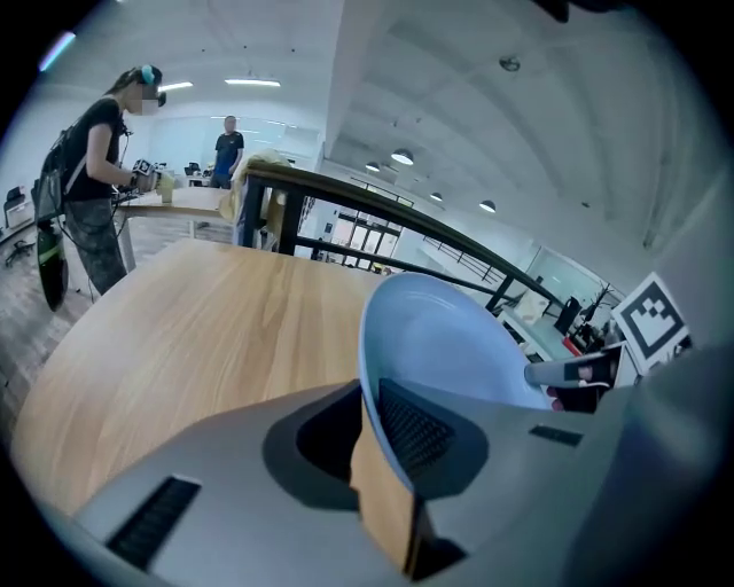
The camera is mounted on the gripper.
(1) Please compare pixel (240,260) and pixel (508,243) and say which is nearer to the camera.
Solution: Pixel (240,260) is closest.
(2) Roughly how far is pixel (264,353) from pixel (240,260) in the actual scene?
Solution: That's roughly 30.5 centimeters.
(3) Which of pixel (516,380) and pixel (312,372) is at the front, depth-wise?
Solution: That's pixel (516,380).
(4) How far does the camera sit from pixel (264,353)?
Solution: Depth: 22.4 centimeters.
(5) In this photo, does pixel (226,255) lie less than 30 centimeters from the point the shot was taken from?
Solution: Nope.
(6) How far are pixel (508,243) and pixel (226,255) from each other?
Solution: Around 650.1 centimeters.
(7) How far is pixel (337,169) from where the picture was taken?
Solution: About 544.6 centimeters.
